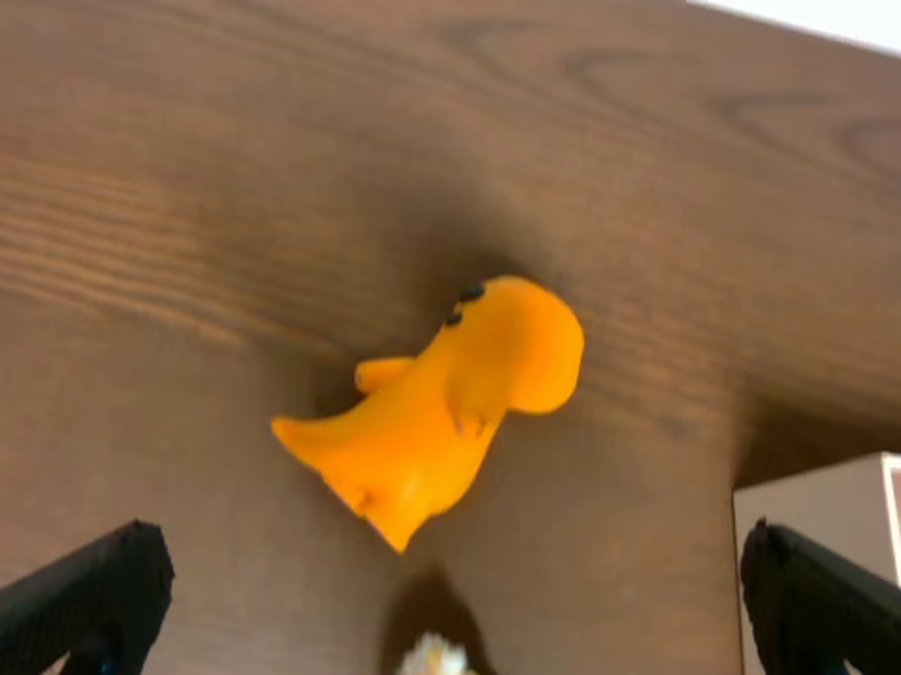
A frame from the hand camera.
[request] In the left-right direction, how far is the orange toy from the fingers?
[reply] Left: 2.1 centimeters.
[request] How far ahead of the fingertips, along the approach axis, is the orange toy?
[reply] Around 12.9 centimeters.
